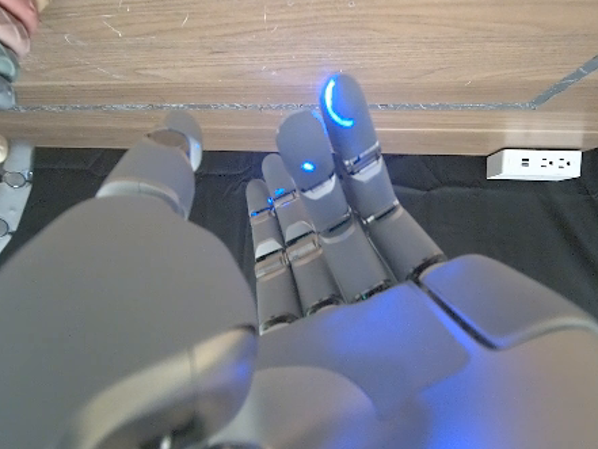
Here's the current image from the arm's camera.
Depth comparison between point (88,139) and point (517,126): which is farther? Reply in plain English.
Point (88,139).
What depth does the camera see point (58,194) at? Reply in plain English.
The depth is 31.3 in.
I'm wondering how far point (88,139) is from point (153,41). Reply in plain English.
I get 19.4 in.
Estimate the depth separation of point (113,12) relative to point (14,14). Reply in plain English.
My estimate is 2.3 in.
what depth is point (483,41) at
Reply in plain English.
Approximately 9.8 in.
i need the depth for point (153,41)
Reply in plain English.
11.5 in, roughly.
